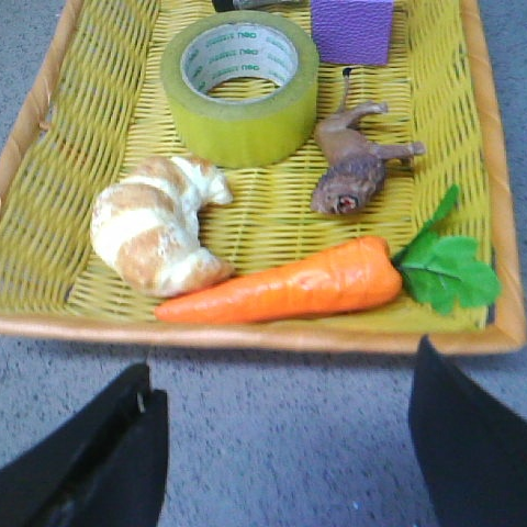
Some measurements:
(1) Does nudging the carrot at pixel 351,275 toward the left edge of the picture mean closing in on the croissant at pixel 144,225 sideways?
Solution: yes
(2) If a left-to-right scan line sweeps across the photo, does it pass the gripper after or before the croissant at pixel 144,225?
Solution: after
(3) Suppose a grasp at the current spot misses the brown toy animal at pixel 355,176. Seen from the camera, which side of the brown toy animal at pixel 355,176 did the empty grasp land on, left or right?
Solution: left
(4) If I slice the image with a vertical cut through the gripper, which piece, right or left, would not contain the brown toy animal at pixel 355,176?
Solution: left
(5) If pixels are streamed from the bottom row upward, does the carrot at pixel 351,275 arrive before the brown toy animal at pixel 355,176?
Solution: yes
